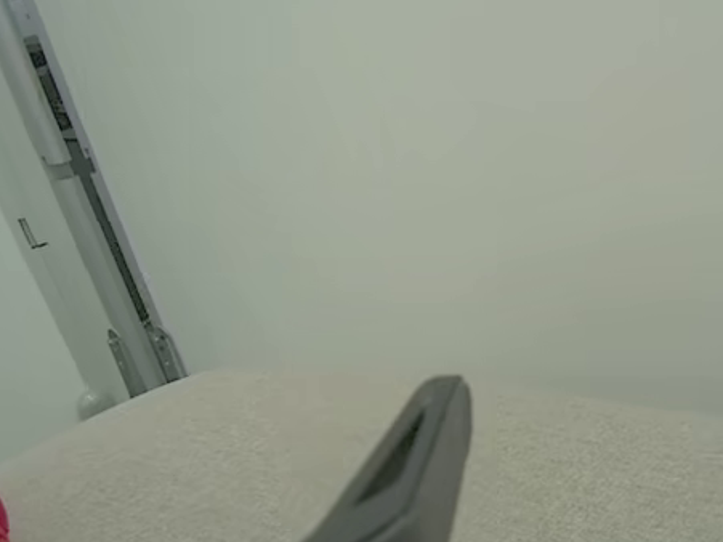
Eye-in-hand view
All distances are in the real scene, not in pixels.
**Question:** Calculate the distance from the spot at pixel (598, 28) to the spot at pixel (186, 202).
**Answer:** It comes to 69.3 cm.

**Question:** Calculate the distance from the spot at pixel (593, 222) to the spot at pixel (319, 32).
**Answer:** It comes to 37.2 cm.

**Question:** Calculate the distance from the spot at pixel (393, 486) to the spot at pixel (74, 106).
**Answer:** It comes to 129.6 cm.

